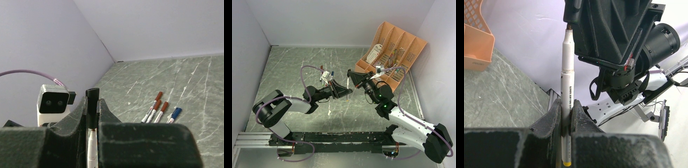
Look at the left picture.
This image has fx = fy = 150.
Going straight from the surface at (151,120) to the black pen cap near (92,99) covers 38.8 cm.
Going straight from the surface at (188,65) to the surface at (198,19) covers 16.2 cm.
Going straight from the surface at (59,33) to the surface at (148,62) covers 47.4 cm.
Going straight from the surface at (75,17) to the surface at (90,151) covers 80.0 cm.
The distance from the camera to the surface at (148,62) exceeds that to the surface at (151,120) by 27.3 cm.
